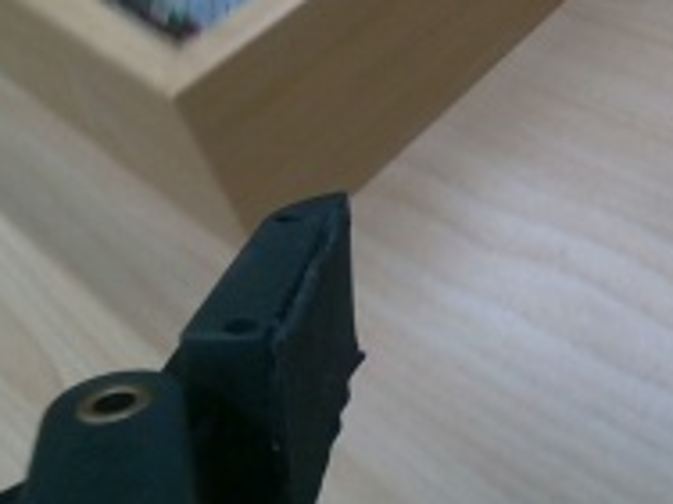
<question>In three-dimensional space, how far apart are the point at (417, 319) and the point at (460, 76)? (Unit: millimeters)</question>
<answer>approx. 88 mm</answer>
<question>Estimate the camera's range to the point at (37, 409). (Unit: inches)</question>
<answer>approx. 9.1 in</answer>
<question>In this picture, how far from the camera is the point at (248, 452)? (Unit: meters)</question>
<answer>approx. 0.074 m</answer>
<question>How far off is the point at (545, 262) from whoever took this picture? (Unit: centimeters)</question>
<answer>approx. 22.0 cm</answer>
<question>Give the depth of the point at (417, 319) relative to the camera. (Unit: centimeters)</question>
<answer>approx. 22.0 cm</answer>
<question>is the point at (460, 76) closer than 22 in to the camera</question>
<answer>yep</answer>
